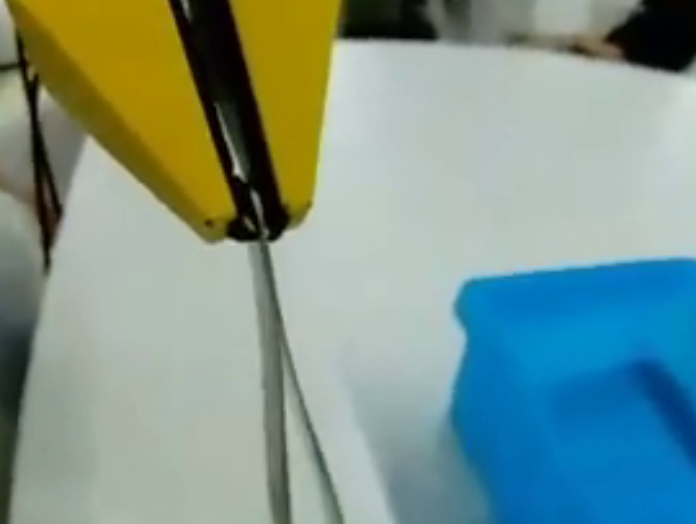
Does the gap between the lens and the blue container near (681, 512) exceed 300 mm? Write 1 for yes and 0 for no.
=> 0
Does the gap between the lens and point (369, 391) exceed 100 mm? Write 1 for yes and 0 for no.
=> 1
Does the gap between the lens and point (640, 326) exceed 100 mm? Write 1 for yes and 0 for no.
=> 1
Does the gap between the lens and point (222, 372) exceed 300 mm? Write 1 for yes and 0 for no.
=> 0
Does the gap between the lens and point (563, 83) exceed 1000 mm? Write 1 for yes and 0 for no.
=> 0
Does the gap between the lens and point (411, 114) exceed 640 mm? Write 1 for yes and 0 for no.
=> 0
